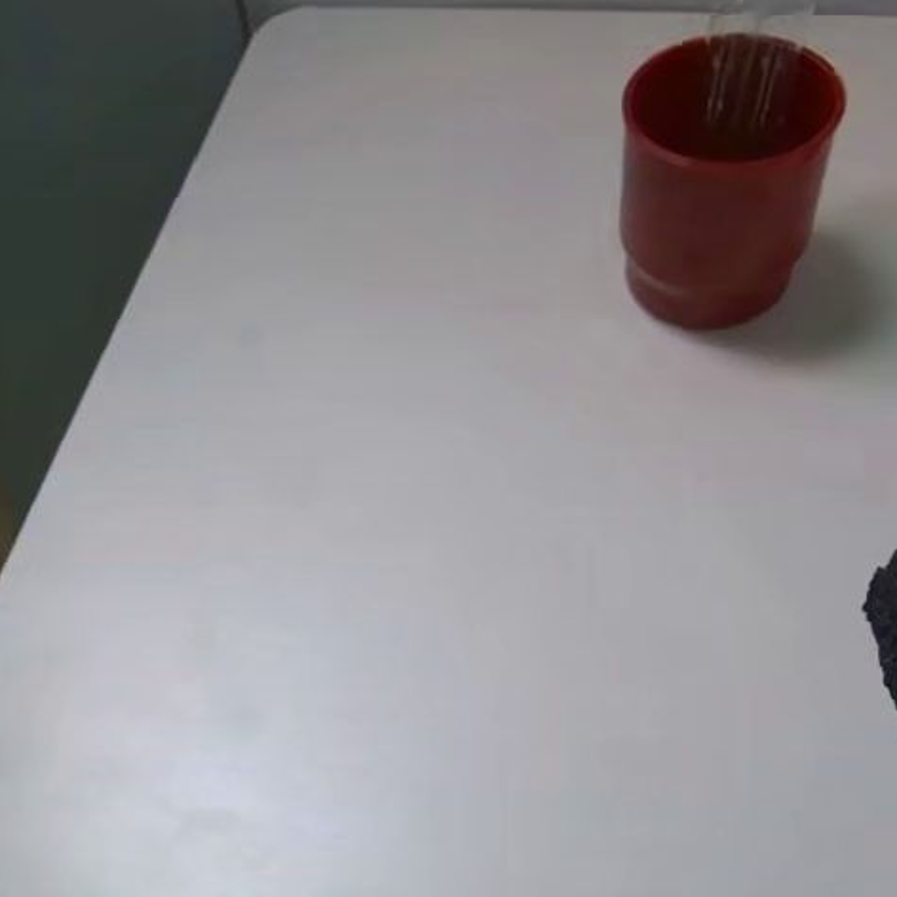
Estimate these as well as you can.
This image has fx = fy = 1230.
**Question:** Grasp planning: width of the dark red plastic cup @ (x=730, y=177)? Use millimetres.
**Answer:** 77 millimetres

